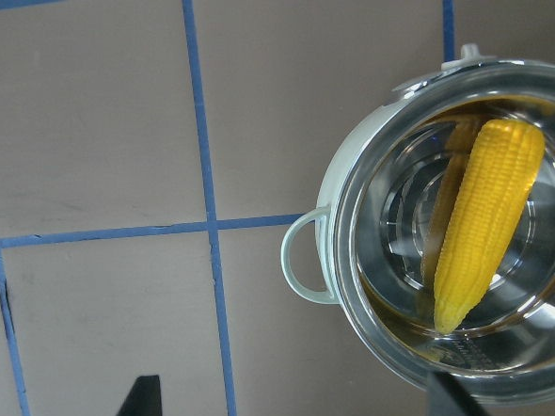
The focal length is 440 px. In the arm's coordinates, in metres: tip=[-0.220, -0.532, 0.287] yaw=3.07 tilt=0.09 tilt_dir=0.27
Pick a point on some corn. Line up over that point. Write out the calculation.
Corn: at (508, 151)
Where the gripper would land: (292, 275)
Error right in the picture ≈ 0.161 m
Error up in the picture ≈ 0.090 m
Picture right, in the arm's axes = (cos(yaw), sin(yaw)) = (cos(3.07), sin(3.07)) = (-0.997, 0.072)
Picture up, in the arm's axes = (-sin(yaw), cos(yaw)) = (-0.072, -0.997)
Move = error right * picture right + error up * picture up = 0.161 * (-0.997, 0.072) + 0.090 * (-0.072, -0.997) = (-0.167, -0.078) m
Goal = tip + move = (-0.220, -0.532) + (-0.167, -0.078) = (-0.387, -0.610) m
Distance to move = sqrt((-0.167)^2 + (-0.078)^2) = 0.184 m
Lined up before the move (within 0.02 m)? 0.184 >= 0.02, so no
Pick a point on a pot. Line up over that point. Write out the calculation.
Pot: at (407, 173)
Where the gripper would land: (292, 275)
Error right in the picture ≈ 0.100 m
Error up in the picture ≈ 0.072 m
Picture right, in the arm's axes = (cos(yaw), sin(yaw)) = (cos(3.07), sin(3.07)) = (-0.997, 0.072)
Picture up, in the arm's axes = (-sin(yaw), cos(yaw)) = (-0.072, -0.997)
Move = error right * picture right + error up * picture up = 0.100 * (-0.997, 0.072) + 0.072 * (-0.072, -0.997) = (-0.105, -0.065) m
Goal = tip + move = (-0.220, -0.532) + (-0.105, -0.065) = (-0.325, -0.597) m
Distance to move = sqrt((-0.105)^2 + (-0.065)^2) = 0.123 m
Lined up before the move (within 0.02 m)? 0.123 >= 0.02, so no
